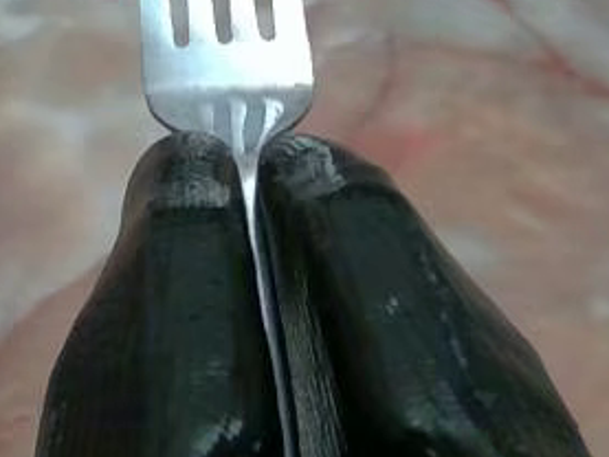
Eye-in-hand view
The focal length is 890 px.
Along the camera's viewing axis, the spot at pixel x=16, y=7 is 22.3 centimetres out.
Between the spot at pixel x=9, y=313 and the spot at pixel x=385, y=313, the greater distance from the camera belongs to the spot at pixel x=9, y=313.
The camera sees the spot at pixel x=588, y=205 at a depth of 19.5 centimetres.
The spot at pixel x=16, y=7 and the spot at pixel x=482, y=62 are 12.2 centimetres apart.
Looking through the camera, the spot at pixel x=361, y=115 is about 20.7 centimetres away.
